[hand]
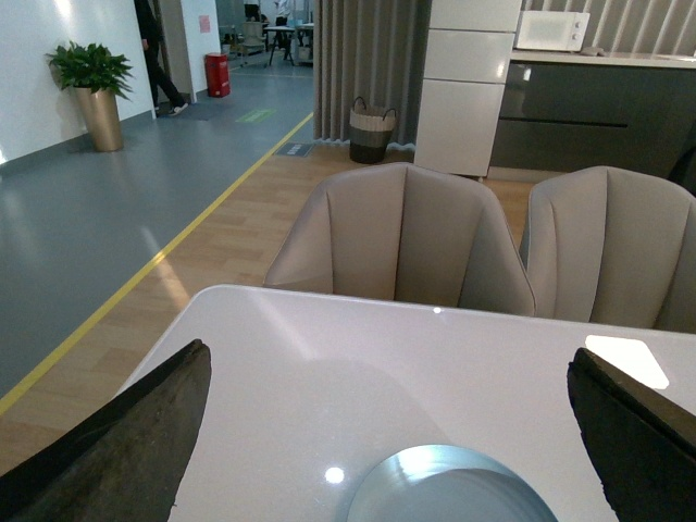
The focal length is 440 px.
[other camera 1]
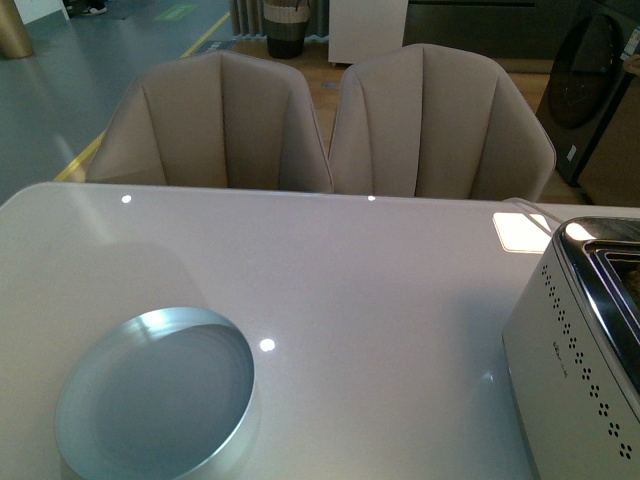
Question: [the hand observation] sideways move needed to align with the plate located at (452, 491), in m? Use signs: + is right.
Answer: +0.098

